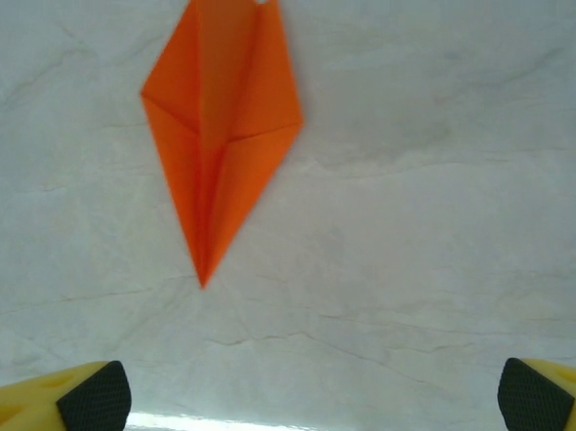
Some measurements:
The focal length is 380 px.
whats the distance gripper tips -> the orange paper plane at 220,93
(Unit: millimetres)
approx 203 mm
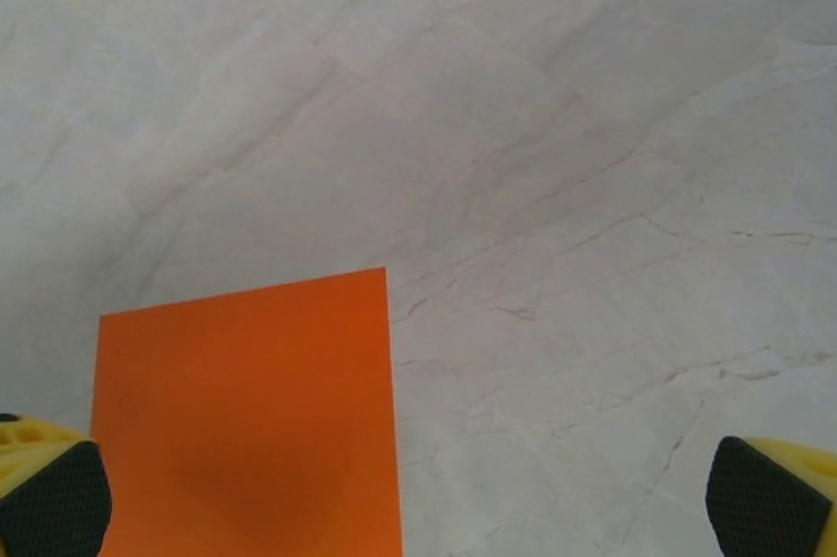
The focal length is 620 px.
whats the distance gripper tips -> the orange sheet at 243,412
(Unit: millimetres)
approx 241 mm
